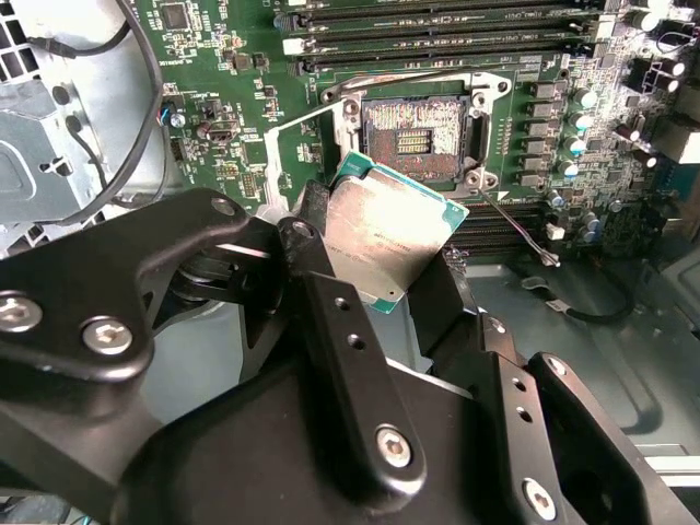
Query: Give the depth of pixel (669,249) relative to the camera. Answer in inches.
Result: about 10.3 in
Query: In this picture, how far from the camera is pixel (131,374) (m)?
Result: about 0.062 m
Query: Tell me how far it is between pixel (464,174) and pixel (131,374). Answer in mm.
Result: about 234 mm
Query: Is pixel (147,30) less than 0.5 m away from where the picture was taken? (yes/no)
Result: yes
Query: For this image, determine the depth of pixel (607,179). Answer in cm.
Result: about 26.3 cm
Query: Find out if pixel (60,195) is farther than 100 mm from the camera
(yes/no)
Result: yes
